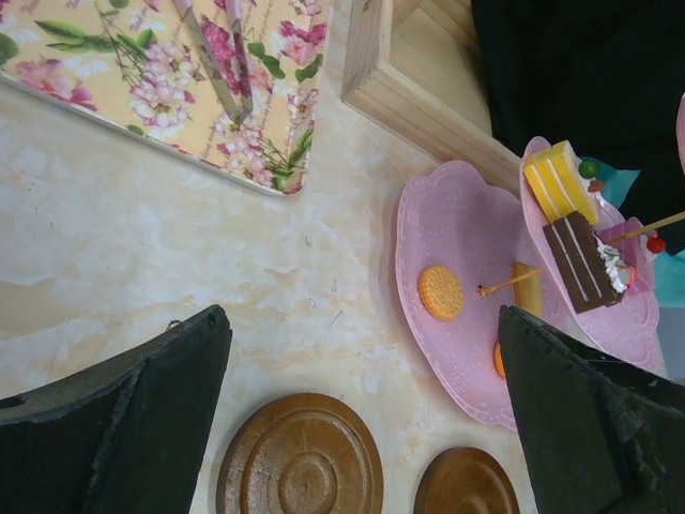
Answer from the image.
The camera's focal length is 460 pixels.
- point (435, 278) distance from lens: 39 cm
- estimated depth of point (73, 420): 7 cm
- point (252, 473) range from camera: 26 cm
